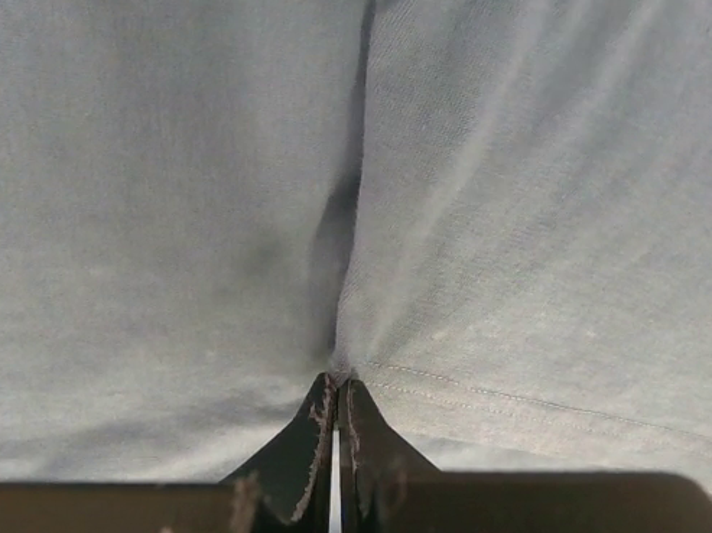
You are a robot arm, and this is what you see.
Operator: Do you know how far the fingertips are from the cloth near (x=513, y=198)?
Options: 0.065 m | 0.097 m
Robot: 0.065 m
